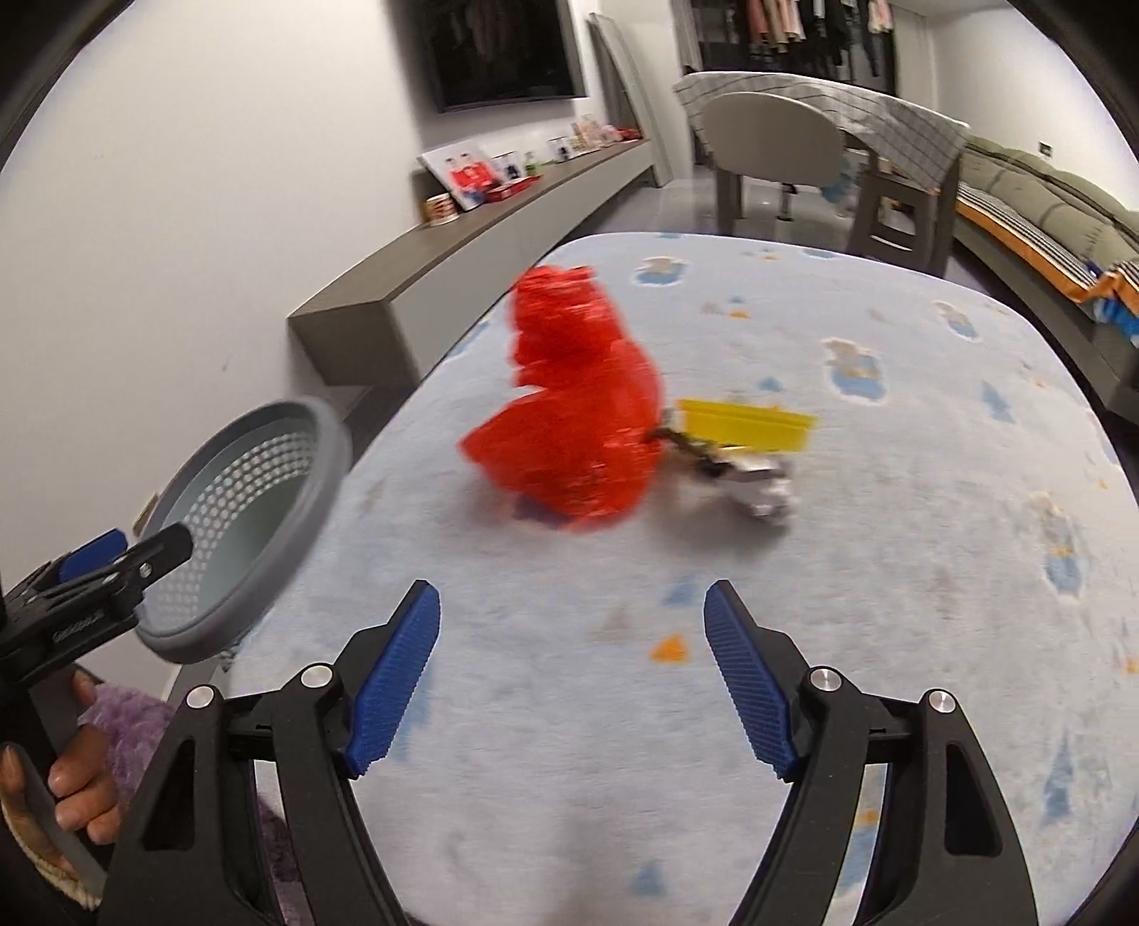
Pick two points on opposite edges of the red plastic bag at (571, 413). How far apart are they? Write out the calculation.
Real size ≈ 11.0 cm
Endpoints: (541, 502), (610, 304)
Size in the image = √((610 - 541)² + (502 - 304)²) = 210 px
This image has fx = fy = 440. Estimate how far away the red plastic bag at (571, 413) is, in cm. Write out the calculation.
Depth = focal length × real size / size in the image = 440 × 11.0 / 210 = 23.0 cm
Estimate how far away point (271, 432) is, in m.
0.368
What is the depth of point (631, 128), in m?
2.112
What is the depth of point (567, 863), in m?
0.123
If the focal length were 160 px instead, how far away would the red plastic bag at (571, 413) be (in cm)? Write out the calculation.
Depth = focal length × real size / size in the image = 160 × 11.0 / 210 = 8.4 cm
